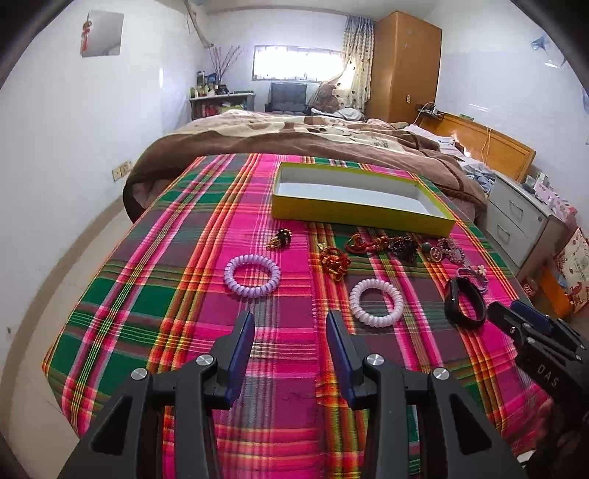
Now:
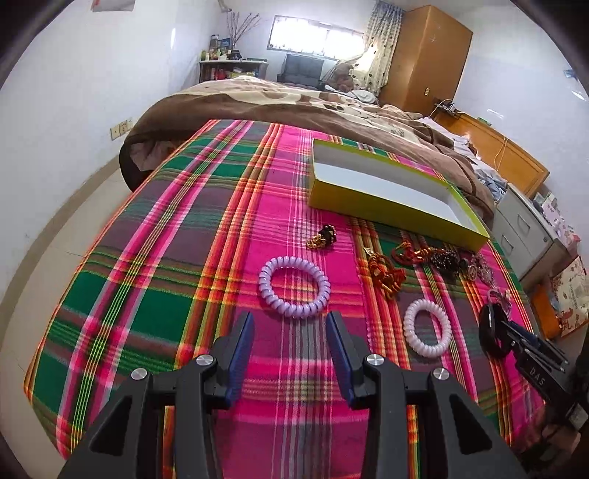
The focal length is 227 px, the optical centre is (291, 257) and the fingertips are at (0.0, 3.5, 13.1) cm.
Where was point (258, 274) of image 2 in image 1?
[224, 269]
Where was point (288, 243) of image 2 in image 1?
[251, 246]
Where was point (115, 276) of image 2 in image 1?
[121, 279]
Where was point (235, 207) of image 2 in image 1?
[212, 225]
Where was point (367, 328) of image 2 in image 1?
[312, 304]
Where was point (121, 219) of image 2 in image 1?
[126, 241]
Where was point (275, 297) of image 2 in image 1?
[234, 283]
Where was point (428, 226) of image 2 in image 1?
[389, 220]
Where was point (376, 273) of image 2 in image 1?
[324, 261]
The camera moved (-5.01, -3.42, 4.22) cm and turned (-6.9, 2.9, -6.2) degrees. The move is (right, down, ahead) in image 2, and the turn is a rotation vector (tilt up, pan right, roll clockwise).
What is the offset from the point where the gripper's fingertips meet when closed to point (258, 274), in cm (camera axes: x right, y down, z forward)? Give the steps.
In image 1: (224, 269)
Lens distortion: small
With the camera's turn undone = (224, 269) rotated by (6.9, -2.9, 6.2) degrees = (212, 234)
Disparity in x = 212 − 258 = -46 px
Pixels from centre = 212 − 291 = -79 px
Depth = (focal length × move right − pixels from centre × move ahead) / disparity = (227 × (-5.01) − (-79) × 4.22) / (-46) = (-1137.27 − (-333.38)) / (-46) = -803.89 / (-46) = 17.5 cm
Right of the camera = (x − centre x) × depth / focal length = (258 − 291) × 17.5 / 227 = -2.5 cm
Down from the camera = (y − centre y) × depth / focal length = (274 − 257) × 17.5 / 227 = 1.3 cm
From the fingertips = (right, down, depth) − fingertips = (-2.5, 1.3, 17.5) − (0.0, 3.5, 13.1) = (-2.5, -2.2, 4.4) cm
Between the fingers? no
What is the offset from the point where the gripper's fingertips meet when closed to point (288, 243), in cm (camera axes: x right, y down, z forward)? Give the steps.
In image 1: (251, 246)
Lens distortion: small
With the camera's turn undone = (251, 246) rotated by (6.9, -2.9, 6.2) degrees = (241, 213)
Disparity in x = 241 − 288 = -47 px
Pixels from centre = 241 − 291 = -50 px
Depth = (focal length × move right − pixels from centre × move ahead) / disparity = (227 × (-5.01) − (-50) × 4.22) / (-47) = (-1137.27 − (-211)) / (-47) = -926.27 / (-47) = 19.7 cm
Right of the camera = (x − centre x) × depth / focal length = (288 − 291) × 19.7 / 227 = -0.3 cm
Down from the camera = (y − centre y) × depth / focal length = (243 − 257) × 19.7 / 227 = -1.2 cm
From the fingertips = (right, down, depth) − fingertips = (-0.3, -1.2, 19.7) − (0.0, 3.5, 13.1) = (-0.3, -4.7, 6.6) cm
Between the fingers? no
